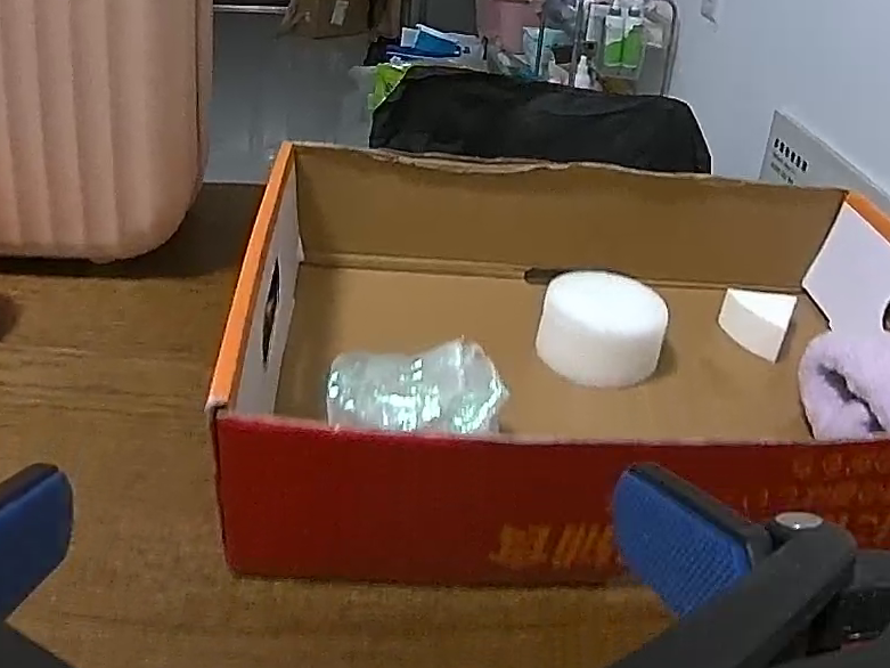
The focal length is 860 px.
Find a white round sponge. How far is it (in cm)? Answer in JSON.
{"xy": [602, 327], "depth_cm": 36.7}
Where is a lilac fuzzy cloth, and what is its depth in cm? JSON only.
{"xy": [881, 387], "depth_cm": 30.1}
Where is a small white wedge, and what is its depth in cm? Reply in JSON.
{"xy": [758, 324], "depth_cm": 40.4}
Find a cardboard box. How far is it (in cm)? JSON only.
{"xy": [465, 504], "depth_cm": 24.9}
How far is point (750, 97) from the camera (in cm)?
155.1
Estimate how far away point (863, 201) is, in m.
0.419
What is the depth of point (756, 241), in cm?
45.2
